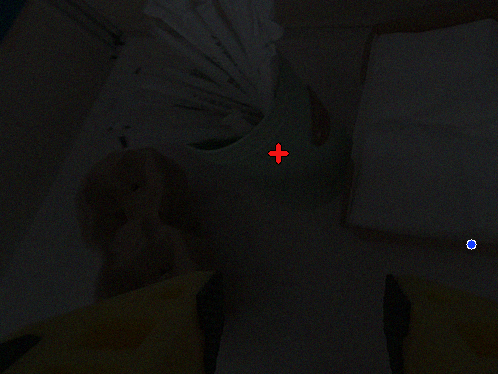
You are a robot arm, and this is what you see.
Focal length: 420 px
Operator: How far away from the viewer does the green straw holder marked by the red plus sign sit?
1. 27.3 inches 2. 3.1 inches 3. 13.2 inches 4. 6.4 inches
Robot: 3.
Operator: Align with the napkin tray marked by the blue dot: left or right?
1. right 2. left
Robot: 1.
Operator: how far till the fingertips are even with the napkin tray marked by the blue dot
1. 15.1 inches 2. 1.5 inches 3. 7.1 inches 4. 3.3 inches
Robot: 3.
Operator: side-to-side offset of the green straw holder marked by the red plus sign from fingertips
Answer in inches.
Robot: Left: 0.7 inches.
